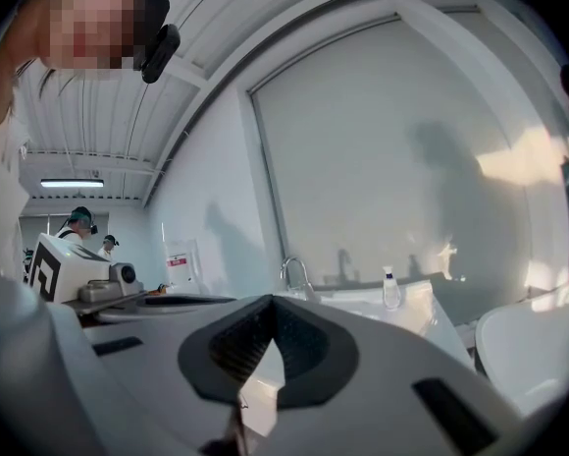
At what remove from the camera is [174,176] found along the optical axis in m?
1.69

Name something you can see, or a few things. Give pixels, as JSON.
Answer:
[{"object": "toilet", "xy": [530, 354]}]

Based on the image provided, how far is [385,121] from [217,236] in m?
1.31

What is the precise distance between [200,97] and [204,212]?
112.3cm

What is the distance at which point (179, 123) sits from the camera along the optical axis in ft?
3.92

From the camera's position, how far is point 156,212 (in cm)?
237.1

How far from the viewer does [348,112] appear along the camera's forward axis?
26.05 inches

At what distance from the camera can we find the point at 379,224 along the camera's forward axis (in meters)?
0.63

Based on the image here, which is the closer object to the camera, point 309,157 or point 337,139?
point 337,139

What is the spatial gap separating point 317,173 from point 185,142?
1.76 meters

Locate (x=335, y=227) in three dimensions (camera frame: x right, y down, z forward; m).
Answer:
(0.263, -0.002, 0.748)

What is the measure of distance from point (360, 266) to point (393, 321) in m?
0.34

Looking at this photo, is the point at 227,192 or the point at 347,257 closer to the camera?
the point at 347,257

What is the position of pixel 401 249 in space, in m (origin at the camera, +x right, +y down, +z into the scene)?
(0.537, 0.098, 0.577)

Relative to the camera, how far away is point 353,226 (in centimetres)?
69.7

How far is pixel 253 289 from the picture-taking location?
898 mm

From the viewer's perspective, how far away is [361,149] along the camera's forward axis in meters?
0.65

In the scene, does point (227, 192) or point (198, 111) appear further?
point (198, 111)
